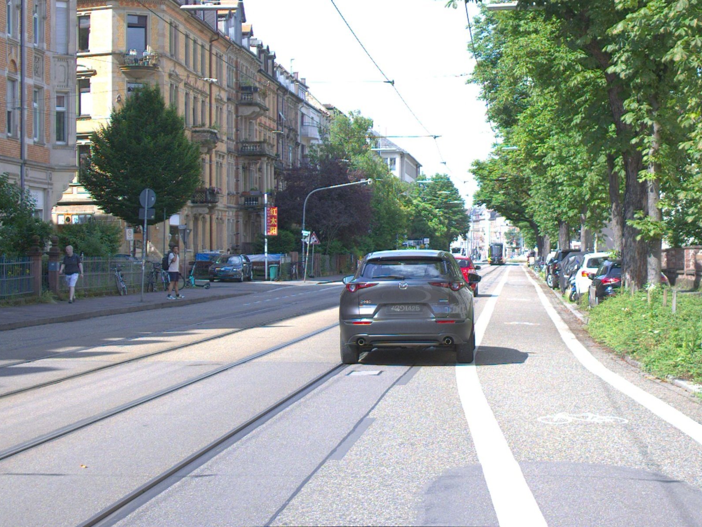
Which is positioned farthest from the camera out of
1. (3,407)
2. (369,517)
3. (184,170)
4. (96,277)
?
(184,170)

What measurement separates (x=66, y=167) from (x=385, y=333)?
45669mm

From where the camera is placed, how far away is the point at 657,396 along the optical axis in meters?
15.8

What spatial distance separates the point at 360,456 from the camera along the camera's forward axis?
11.1 meters

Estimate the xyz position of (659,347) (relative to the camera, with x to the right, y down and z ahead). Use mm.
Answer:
(4221, 1138, 20532)

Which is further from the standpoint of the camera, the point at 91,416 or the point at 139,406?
the point at 139,406

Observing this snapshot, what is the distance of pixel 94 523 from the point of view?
27.8 feet

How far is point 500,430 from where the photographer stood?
12.7 m

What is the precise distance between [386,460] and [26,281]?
31183 millimetres

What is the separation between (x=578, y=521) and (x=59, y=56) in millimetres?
56172

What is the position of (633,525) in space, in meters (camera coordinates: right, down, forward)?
(1.56, 1.43, 8.27)

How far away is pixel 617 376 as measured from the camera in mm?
18558

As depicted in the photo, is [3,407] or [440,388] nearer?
[3,407]

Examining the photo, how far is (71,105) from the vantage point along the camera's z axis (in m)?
63.4

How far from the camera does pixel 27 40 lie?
58.3m

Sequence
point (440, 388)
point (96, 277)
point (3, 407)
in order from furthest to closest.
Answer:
point (96, 277), point (440, 388), point (3, 407)

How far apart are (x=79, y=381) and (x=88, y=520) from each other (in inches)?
372

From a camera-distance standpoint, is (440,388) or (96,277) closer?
(440,388)

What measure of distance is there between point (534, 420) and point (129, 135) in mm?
56190

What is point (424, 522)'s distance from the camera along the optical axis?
8.38 meters

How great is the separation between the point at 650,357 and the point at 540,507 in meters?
12.2

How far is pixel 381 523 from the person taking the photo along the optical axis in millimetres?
8396

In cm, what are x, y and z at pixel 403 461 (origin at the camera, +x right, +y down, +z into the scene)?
(38, 142, 1088)
